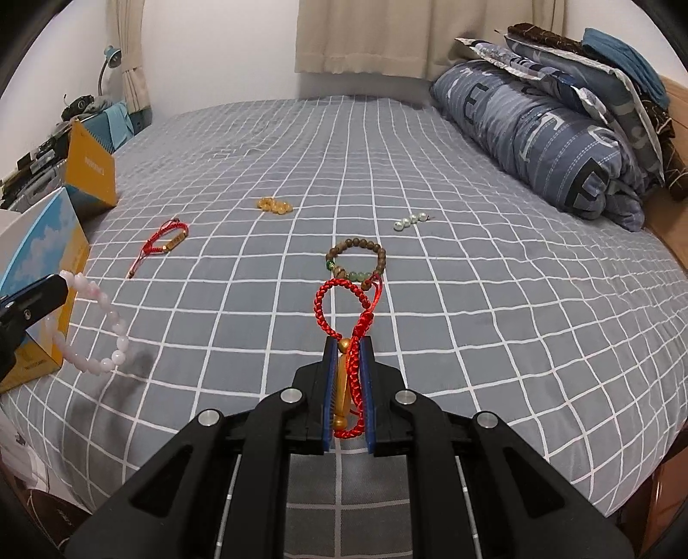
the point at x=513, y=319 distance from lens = 0.217 meters
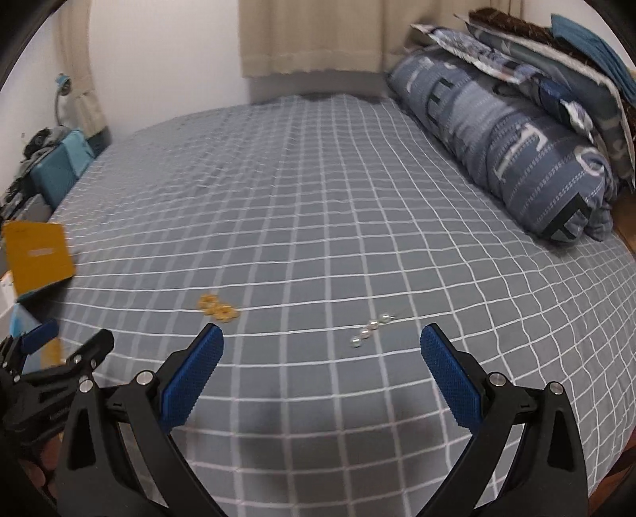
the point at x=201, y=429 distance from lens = 0.174 meters
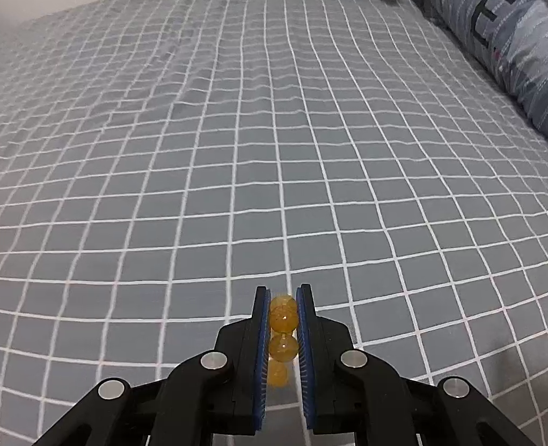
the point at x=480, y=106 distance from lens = 0.509 meters
